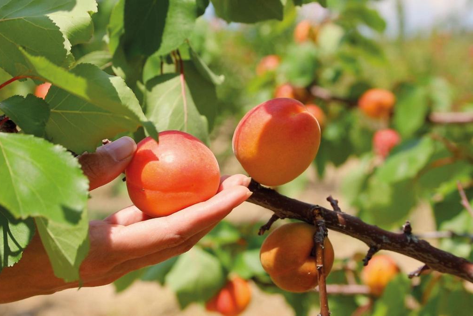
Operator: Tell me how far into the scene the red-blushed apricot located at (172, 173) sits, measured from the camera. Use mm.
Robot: Roughly 402 mm.
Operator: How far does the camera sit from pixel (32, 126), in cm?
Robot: 36.5 cm or so.
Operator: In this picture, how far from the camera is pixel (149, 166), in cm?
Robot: Roughly 40.7 cm.
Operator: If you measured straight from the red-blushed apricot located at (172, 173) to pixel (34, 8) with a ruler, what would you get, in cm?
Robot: About 11.4 cm.
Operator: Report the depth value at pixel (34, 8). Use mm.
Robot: Depth: 390 mm.
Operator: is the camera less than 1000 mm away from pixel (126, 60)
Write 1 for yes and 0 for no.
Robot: 1
